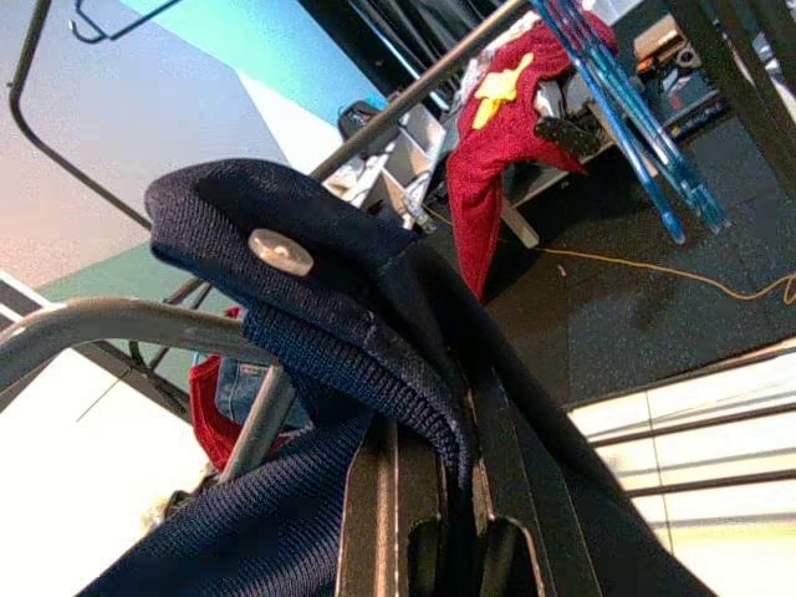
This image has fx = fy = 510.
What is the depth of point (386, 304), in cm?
8.2
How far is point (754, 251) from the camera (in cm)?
108.3
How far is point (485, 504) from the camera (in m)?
0.066
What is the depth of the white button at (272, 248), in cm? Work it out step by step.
Actual span ≈ 1.1 cm
Edges: (250, 237), (312, 268)
Span in the image = √((312 - 250)² + (268 - 237)²) = 69 px
Distance from the camera = focal length · actual span / span in the image = 510 · 1.1 / 69 = 8.1 cm
